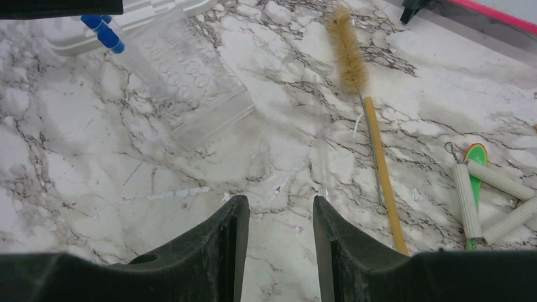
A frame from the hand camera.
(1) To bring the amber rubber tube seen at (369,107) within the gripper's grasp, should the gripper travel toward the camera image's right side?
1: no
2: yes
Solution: 2: yes
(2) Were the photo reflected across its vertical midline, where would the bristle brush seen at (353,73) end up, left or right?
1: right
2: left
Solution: 2: left
